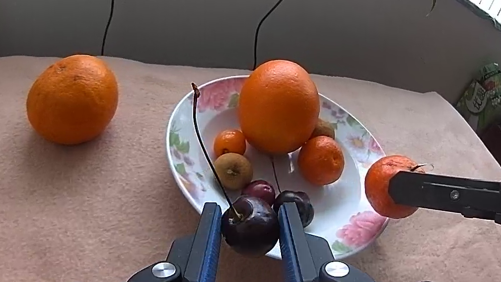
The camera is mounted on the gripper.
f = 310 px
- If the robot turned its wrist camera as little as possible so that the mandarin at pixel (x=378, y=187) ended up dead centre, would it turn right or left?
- right
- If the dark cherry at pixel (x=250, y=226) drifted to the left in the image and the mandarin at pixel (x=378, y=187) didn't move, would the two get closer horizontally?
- no
